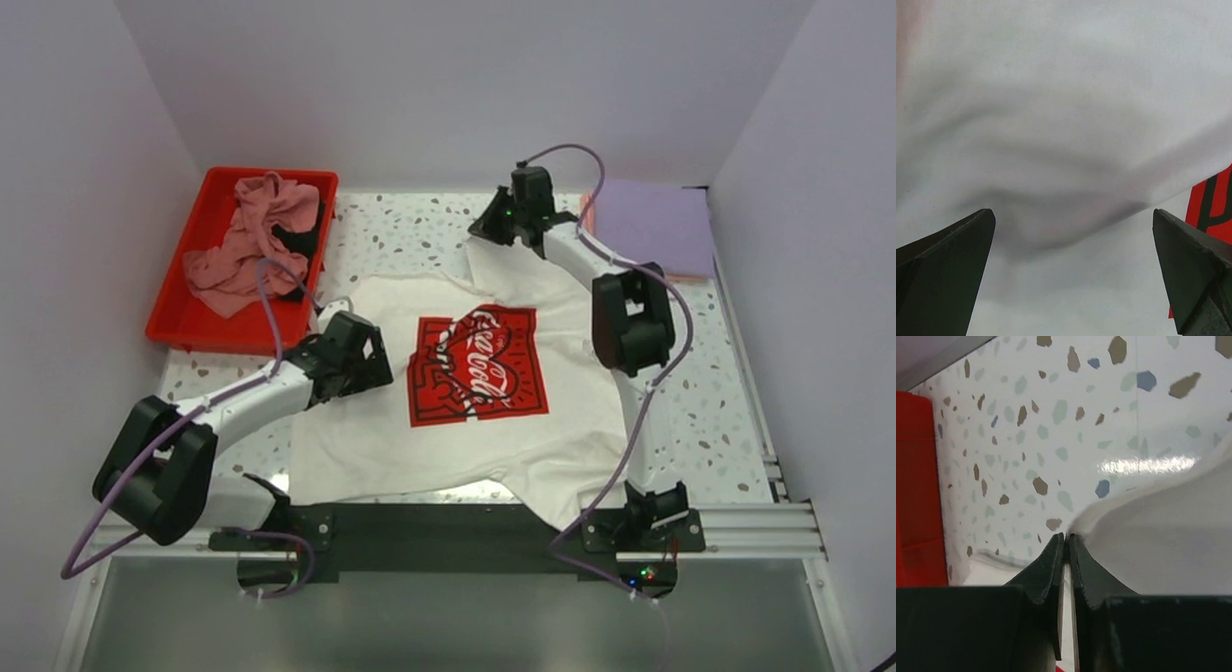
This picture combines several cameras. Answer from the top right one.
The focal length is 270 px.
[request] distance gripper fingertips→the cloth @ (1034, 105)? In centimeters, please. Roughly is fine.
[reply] Roughly 6 cm
